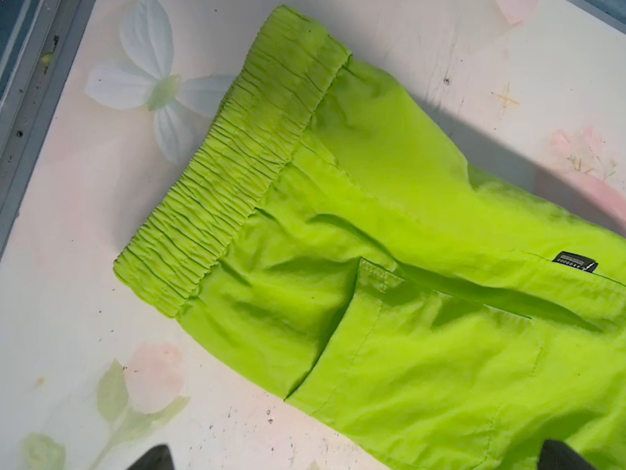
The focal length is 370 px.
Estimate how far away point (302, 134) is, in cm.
26.7
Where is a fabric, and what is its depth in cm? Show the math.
Position in the image: (352, 265)
Endpoints: (348, 436), (518, 189)
Size in pixels = √((518 − 348)² + (436 − 189)²) = 300 px
True size ≈ 22.1 cm
Distance from the camera = focal length × true size ÷ size in pixels = 370 × 22.1 ÷ 300 = 27.3 cm
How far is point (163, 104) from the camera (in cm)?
27.8
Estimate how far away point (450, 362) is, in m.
0.294
